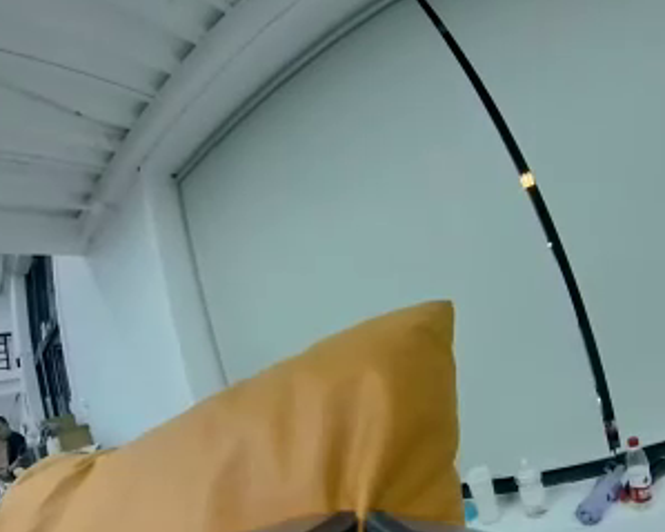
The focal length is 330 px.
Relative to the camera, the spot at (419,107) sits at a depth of 128 centimeters.
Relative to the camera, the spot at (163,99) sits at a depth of 186 centimeters.
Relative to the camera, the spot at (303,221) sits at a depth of 154 centimeters.
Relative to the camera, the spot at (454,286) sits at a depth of 112 centimeters.
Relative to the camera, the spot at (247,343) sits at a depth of 167 centimeters.
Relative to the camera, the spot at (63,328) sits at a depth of 298 centimeters.
